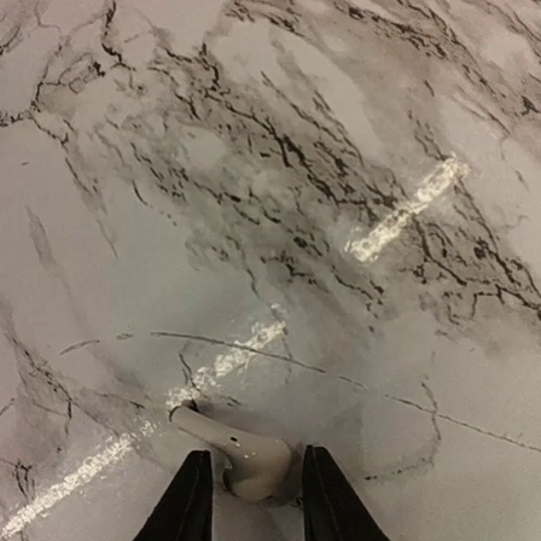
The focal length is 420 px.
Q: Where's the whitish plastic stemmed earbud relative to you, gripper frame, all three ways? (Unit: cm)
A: Right: 0.0 cm, up: 0.2 cm and forward: 0.2 cm.
